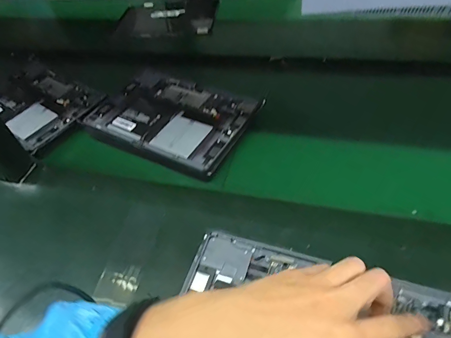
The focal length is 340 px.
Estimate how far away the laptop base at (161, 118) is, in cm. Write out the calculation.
Endpoints: (81, 122), (264, 100)
Physical span ~ 30.3 cm
Span in pixels = sqrt((264 - 81)**2 + (122 - 100)**2) = 184 px
Depth = focal length * physical span / span in pixels = 340 * 30.3 / 184 = 56.0 cm
